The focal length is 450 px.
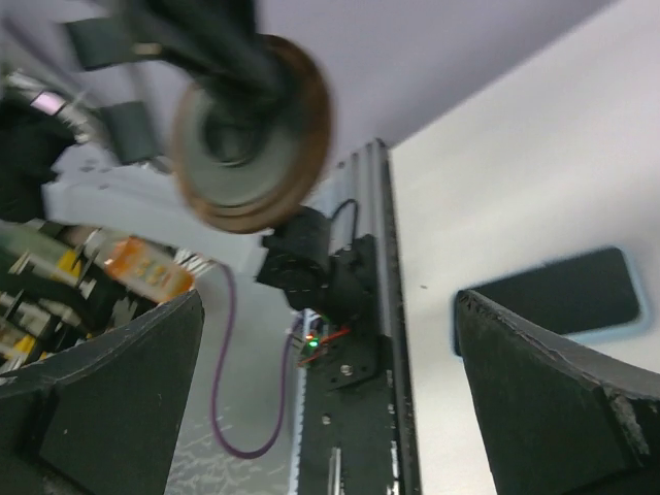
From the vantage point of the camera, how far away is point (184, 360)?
130 millimetres

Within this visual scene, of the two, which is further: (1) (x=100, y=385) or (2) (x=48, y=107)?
(2) (x=48, y=107)

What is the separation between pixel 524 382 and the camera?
0.10 metres

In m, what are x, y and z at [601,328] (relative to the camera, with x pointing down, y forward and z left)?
(0.058, 0.314, -0.193)

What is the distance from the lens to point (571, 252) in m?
0.37

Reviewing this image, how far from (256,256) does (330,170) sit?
0.38 m

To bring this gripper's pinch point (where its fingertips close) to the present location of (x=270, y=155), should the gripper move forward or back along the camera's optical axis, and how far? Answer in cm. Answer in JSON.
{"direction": "forward", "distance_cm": 4.3}

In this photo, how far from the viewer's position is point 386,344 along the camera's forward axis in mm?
456

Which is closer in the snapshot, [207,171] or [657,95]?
[207,171]

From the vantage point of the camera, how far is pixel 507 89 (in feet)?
1.82

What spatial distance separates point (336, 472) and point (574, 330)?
242 millimetres

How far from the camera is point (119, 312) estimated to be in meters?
2.93

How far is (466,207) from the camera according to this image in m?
0.49

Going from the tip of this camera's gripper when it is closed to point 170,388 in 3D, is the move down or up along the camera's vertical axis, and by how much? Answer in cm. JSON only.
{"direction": "down", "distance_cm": 2.0}

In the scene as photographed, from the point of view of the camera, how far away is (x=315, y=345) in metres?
0.51

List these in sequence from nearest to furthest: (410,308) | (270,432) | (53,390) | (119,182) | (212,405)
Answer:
(53,390) → (119,182) → (410,308) → (270,432) → (212,405)

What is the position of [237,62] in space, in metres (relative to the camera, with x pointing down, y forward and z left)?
(-0.069, 0.165, 0.034)

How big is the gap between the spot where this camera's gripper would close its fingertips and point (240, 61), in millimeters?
94

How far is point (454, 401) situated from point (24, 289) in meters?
2.84

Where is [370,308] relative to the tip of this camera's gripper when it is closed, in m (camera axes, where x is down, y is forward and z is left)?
(0.050, 0.341, -0.045)

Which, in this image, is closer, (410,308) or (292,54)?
(292,54)

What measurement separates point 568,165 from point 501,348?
0.38 metres

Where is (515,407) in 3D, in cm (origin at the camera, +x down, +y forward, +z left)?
(3.7, 10.1, -4.2)

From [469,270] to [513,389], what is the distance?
0.35 m

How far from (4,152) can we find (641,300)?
0.50 m

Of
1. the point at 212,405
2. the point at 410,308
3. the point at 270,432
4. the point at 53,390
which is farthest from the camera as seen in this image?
the point at 212,405

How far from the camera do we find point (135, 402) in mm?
99
